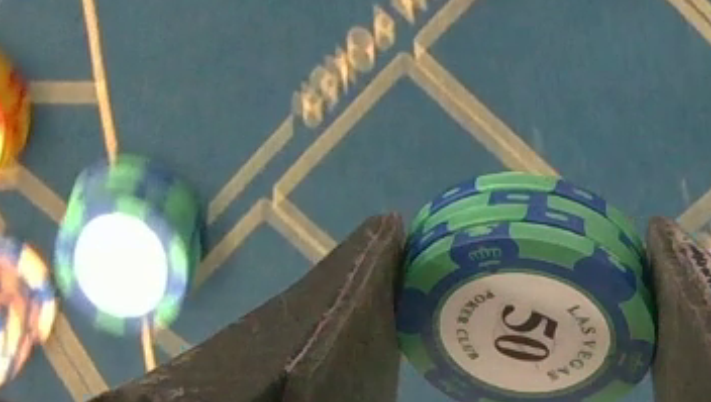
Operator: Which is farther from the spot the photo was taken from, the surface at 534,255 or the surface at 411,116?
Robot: The surface at 411,116.
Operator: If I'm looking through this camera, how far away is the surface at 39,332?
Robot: It's about 0.302 m away.
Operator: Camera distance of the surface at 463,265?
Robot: Somewhere near 0.131 m.
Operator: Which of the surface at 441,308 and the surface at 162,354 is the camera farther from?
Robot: the surface at 162,354
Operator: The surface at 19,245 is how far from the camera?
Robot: Somewhere near 0.295 m.
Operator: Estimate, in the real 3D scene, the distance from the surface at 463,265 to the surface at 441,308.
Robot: Close to 0.009 m.
